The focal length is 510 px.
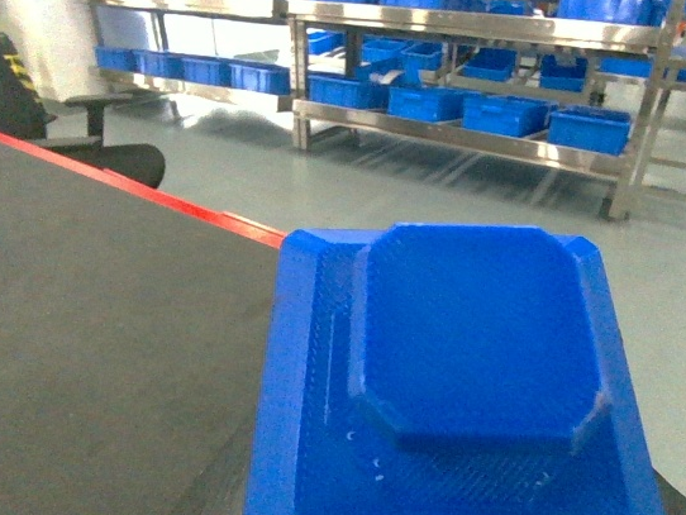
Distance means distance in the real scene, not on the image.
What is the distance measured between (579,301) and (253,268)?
508 millimetres

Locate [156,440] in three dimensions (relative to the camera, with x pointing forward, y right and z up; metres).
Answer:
(0.349, -0.125, -0.124)

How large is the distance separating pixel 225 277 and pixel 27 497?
0.27m

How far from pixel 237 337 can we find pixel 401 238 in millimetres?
403

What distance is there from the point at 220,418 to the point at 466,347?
0.34 m

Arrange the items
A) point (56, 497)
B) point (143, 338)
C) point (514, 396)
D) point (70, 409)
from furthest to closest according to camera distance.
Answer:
point (143, 338) > point (70, 409) > point (56, 497) > point (514, 396)

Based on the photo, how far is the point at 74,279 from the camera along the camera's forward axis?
53.8cm

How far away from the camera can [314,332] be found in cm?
6.6

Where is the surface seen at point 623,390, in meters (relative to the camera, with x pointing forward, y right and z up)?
(0.064, 0.037, -0.018)

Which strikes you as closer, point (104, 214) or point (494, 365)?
point (494, 365)

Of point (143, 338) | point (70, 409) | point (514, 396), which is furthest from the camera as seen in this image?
point (143, 338)

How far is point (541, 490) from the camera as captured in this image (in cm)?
5.8

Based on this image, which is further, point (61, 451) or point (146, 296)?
point (146, 296)

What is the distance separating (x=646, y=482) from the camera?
0.06 meters

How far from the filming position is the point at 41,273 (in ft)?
1.80

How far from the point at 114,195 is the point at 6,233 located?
0.14m

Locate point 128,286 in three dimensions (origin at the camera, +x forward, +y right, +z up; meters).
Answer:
(0.524, -0.213, -0.030)

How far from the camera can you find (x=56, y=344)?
1.448 feet

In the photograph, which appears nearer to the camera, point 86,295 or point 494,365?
point 494,365

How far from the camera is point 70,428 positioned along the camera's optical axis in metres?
0.36

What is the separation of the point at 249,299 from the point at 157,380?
0.13 m

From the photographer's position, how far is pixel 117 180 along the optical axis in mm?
789

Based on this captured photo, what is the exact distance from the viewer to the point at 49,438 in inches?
13.79
